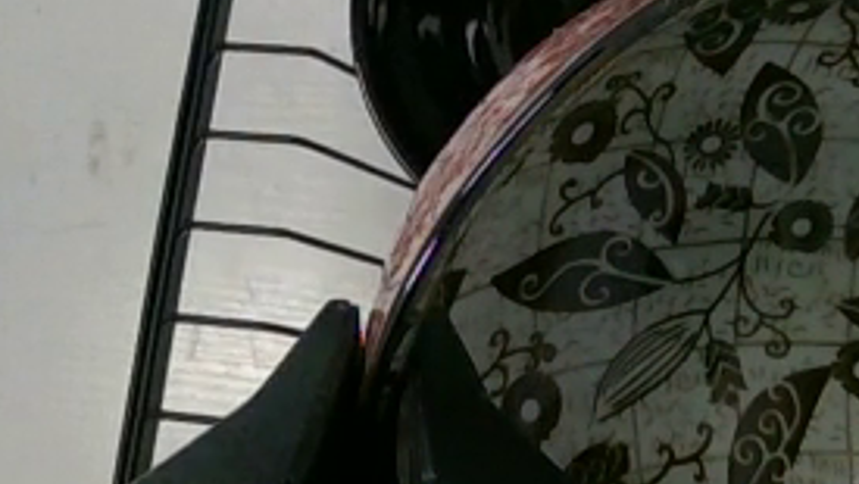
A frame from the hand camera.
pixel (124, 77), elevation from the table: 0.0 cm
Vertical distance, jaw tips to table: 25.9 cm
